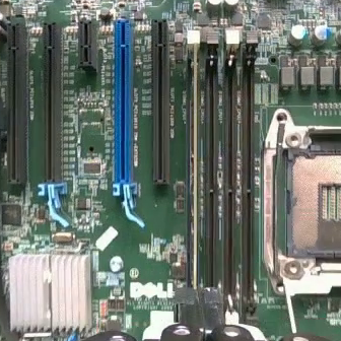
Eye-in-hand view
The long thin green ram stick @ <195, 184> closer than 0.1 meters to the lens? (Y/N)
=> N
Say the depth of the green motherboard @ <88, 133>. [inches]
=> The green motherboard @ <88, 133> sits about 9.1 inches away.
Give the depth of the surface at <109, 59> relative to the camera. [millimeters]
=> 231 millimeters, roughly.
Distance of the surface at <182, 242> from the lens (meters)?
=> I'd say 0.227 meters.
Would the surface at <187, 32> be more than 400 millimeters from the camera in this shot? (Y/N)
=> N
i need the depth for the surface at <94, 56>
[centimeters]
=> That's 22.6 centimeters.
